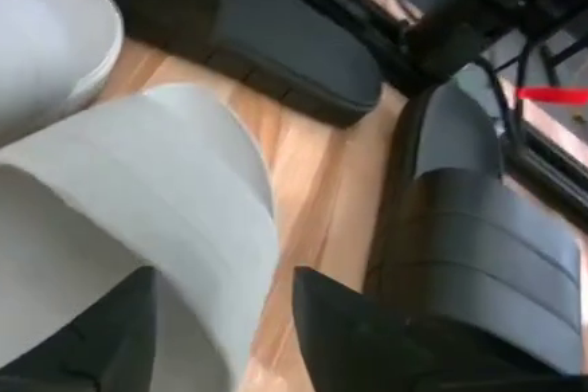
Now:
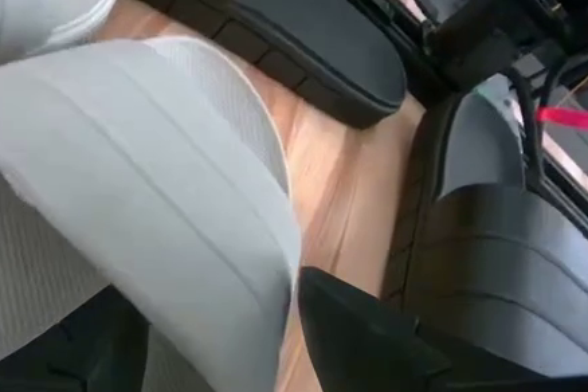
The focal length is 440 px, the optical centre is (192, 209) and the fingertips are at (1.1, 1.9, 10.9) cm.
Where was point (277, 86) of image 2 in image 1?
[264, 99]
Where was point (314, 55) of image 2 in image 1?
[294, 72]
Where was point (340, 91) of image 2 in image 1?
[320, 99]
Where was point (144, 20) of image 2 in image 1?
[144, 59]
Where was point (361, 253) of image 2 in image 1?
[347, 237]
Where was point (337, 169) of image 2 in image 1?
[323, 167]
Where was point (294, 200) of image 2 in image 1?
[280, 203]
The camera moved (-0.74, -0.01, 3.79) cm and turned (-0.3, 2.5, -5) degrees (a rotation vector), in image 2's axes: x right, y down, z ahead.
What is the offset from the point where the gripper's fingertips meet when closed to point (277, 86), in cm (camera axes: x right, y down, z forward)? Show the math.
In image 1: (264, 99)
Lens distortion: small
Without the rotation = (264, 99) rotated by (0.3, -2.5, 5) degrees = (254, 103)
Parallax in x = 254 − 277 = -23 px
Pixels from centre = 254 − 192 = 62 px
Depth = (focal length × move right − pixels from centre × move ahead) ÷ parallax = (440 × (-0.74) − 62 × 3.79) ÷ (-23) = (-325.6 − 234.98) ÷ (-23) = -560.58 ÷ (-23) = 24.4 cm
Right of the camera = (x − centre x) × depth ÷ focal length = (277 − 192) × 24.4 ÷ 440 = 4.7 cm
Down from the camera = (y − centre y) × depth ÷ focal length = (86 − 209) × 24.4 ÷ 440 = -6.8 cm
From the fingertips = (right, down, depth) − fingertips = (4.7, -6.8, 24.4) − (1.1, 1.9, 10.9) = (3.6, -8.7, 13.5) cm
Would closing now pinch that exact spot? no
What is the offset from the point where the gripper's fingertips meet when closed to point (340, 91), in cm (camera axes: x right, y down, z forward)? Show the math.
In image 1: (320, 99)
Lens distortion: small
Without the rotation = (320, 99) rotated by (0.3, -2.5, 5) degrees = (309, 109)
Parallax in x = 309 − 340 = -31 px
Pixels from centre = 309 − 192 = 117 px
Depth = (focal length × move right − pixels from centre × move ahead) ÷ parallax = (440 × (-0.74) − 117 × 3.79) ÷ (-31) = (-325.6 − 443.43) ÷ (-31) = -769.03 ÷ (-31) = 24.8 cm
Right of the camera = (x − centre x) × depth ÷ focal length = (340 − 192) × 24.8 ÷ 440 = 8.3 cm
Down from the camera = (y − centre y) × depth ÷ focal length = (91 − 209) × 24.8 ÷ 440 = -6.7 cm
From the fingertips = (right, down, depth) − fingertips = (8.3, -6.7, 24.8) − (1.1, 1.9, 10.9) = (7.2, -8.6, 13.9) cm
Would closing now pinch that exact spot? no
